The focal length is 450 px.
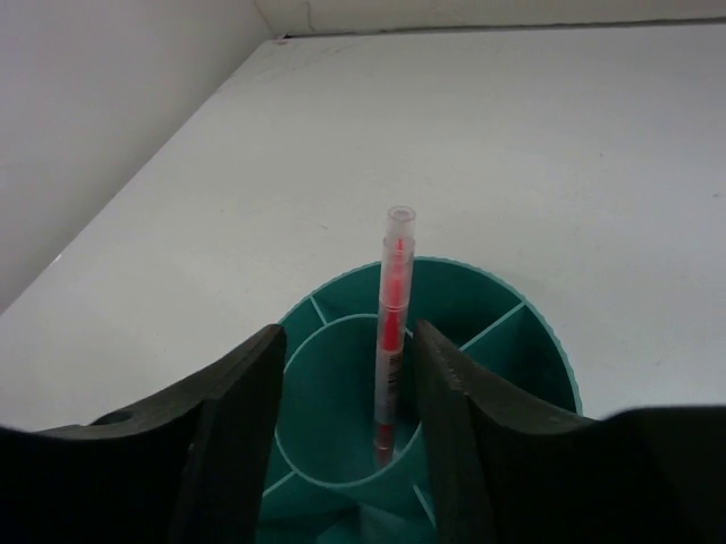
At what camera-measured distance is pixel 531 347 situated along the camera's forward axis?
6.76 inches

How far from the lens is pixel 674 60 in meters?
0.329

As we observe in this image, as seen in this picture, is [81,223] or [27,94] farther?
[81,223]

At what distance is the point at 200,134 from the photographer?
61.6 centimetres

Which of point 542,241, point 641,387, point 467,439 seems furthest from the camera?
point 542,241

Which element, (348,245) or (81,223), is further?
(81,223)

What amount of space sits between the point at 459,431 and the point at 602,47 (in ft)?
1.349

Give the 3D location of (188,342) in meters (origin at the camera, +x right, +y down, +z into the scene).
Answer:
(-0.152, 0.059, 0.386)

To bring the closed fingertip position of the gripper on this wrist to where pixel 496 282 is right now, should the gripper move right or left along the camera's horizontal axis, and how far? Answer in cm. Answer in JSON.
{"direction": "right", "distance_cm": 5.7}

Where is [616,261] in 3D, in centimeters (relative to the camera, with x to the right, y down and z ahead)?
(14.8, -0.8, 26.2)

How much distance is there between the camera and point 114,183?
647 mm

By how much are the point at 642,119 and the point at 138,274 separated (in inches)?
19.09

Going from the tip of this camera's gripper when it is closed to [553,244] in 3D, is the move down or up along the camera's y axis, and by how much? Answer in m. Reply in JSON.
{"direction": "up", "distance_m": 0.039}

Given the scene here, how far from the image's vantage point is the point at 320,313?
8.50 inches

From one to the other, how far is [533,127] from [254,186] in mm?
283

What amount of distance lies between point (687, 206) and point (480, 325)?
0.532 ft

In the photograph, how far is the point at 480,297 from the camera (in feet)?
0.634

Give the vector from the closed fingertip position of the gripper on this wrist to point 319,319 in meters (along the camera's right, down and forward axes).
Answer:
(-0.017, 0.003, 0.073)

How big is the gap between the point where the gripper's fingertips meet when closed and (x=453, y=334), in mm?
90

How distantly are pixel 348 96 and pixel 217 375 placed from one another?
1.515 ft

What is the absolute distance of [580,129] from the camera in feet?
1.087

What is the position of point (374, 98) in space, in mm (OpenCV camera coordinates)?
(10, -189, 477)

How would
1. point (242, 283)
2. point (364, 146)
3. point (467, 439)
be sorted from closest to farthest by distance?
point (467, 439) → point (242, 283) → point (364, 146)

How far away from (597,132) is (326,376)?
0.900 feet

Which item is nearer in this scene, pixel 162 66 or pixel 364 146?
pixel 364 146

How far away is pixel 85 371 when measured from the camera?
428 millimetres

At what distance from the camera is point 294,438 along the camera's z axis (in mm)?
163
